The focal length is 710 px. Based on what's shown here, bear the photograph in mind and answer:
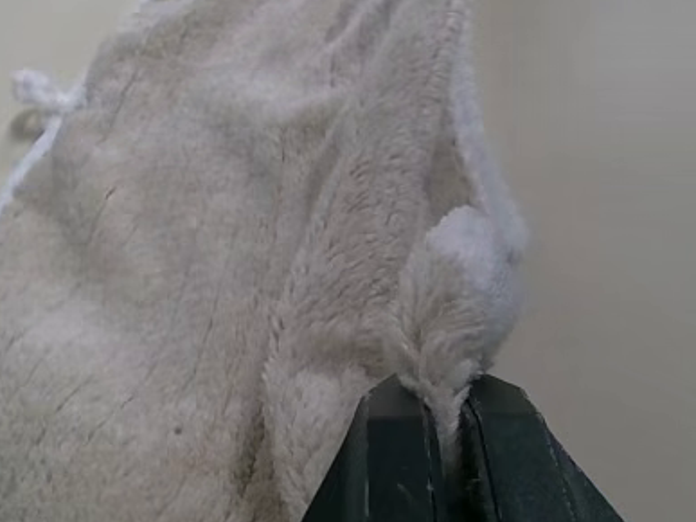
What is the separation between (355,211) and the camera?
0.121 metres

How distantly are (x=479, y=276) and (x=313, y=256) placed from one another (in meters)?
0.039

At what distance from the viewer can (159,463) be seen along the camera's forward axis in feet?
0.338

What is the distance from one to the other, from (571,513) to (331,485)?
0.075ft

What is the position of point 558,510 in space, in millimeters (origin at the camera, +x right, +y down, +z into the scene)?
(20, 23, 63)

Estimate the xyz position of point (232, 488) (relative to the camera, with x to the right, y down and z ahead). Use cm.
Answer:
(-1.6, 3.3, 9.9)

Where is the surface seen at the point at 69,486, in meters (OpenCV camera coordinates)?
(-0.042, 0.034, 0.104)

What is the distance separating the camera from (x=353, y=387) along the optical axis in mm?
94

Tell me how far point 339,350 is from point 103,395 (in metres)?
0.042

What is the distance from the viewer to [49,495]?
10.4cm

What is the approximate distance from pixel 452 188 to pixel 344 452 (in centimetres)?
6.5

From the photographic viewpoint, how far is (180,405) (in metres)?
0.111

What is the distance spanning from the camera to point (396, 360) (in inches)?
3.20

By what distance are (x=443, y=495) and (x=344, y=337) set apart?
0.040m

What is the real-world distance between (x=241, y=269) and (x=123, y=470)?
0.044 m

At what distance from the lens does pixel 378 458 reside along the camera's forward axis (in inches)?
2.67

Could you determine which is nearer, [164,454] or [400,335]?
[400,335]

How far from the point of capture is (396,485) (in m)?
0.065

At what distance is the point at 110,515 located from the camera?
99mm

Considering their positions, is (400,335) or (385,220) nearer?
(400,335)
